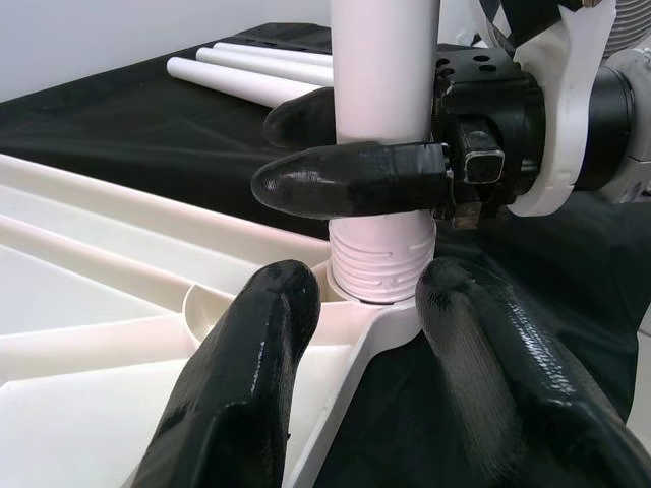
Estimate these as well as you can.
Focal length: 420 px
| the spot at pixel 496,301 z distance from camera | 7.2 cm |
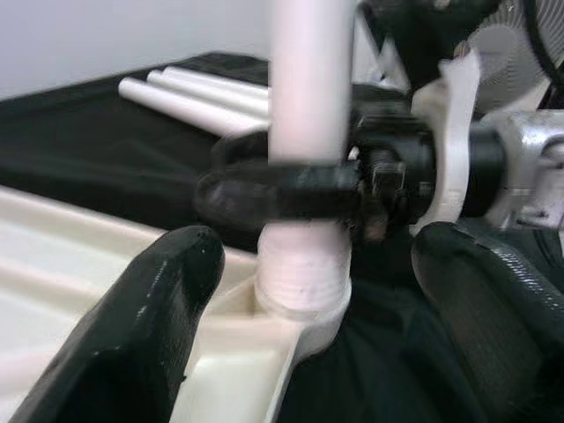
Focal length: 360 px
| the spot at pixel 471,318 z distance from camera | 7.2 cm |
